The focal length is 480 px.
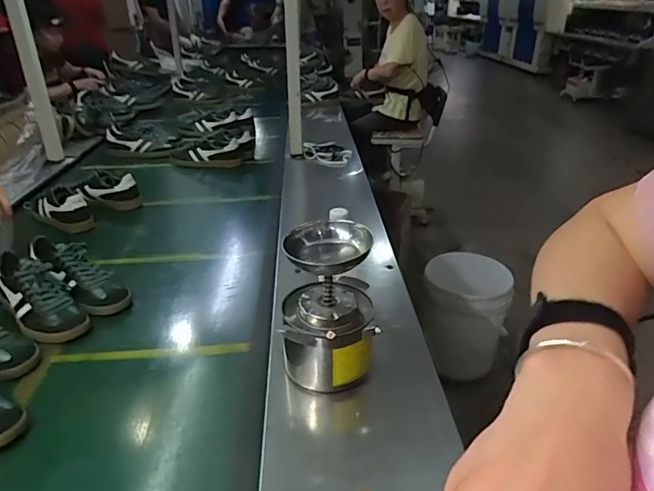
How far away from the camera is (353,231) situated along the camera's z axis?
2.313 ft

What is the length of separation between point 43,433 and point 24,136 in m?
1.453

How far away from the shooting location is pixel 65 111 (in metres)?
2.203

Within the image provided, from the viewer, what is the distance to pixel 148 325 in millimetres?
1004

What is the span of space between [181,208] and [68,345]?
2.287 feet

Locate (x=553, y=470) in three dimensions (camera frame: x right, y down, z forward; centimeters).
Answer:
(10.2, 10.2, 21.7)

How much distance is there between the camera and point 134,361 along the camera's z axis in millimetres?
850

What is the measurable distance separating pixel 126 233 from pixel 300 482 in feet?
3.998

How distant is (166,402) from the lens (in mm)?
742

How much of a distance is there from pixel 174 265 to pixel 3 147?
1031mm

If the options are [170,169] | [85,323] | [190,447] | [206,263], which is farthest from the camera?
[170,169]

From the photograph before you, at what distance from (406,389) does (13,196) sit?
143.8 cm

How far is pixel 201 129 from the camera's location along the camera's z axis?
7.997 feet

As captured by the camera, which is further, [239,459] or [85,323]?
[85,323]

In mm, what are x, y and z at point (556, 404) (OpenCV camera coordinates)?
(114, 79, 239)

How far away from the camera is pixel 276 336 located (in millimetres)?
777

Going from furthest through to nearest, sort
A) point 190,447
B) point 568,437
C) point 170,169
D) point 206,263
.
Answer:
point 170,169
point 206,263
point 190,447
point 568,437

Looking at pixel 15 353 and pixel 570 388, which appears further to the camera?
pixel 15 353

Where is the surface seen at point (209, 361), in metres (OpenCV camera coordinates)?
(-0.209, 0.206, 0.855)

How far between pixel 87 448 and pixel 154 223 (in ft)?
2.850

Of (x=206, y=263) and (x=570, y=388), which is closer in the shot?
(x=570, y=388)

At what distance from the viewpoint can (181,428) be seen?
2.311 feet

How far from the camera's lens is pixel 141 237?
4.671 ft
